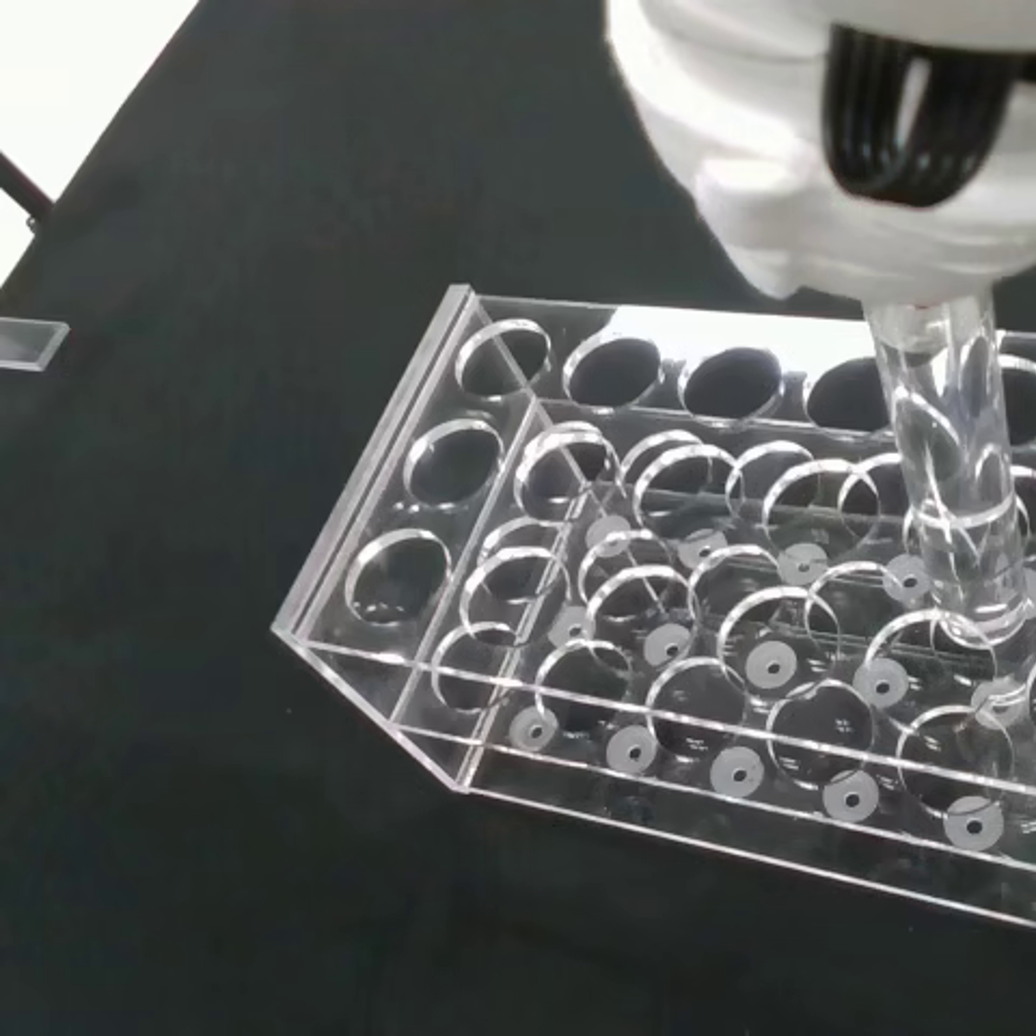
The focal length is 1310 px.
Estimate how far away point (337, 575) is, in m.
0.232
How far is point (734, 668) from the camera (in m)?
0.258
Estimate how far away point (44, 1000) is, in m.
0.282
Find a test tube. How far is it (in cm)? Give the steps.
Pixel: (950, 486)
Edges: (906, 479), (1011, 465)
Size in the image = √((1011 − 906)² + (479 − 465)²) = 106 px
Physical size ≈ 1.5 cm
Depth = focal length × physical size ÷ size in the image = 1310 × 1.5 ÷ 106 = 18.5 cm
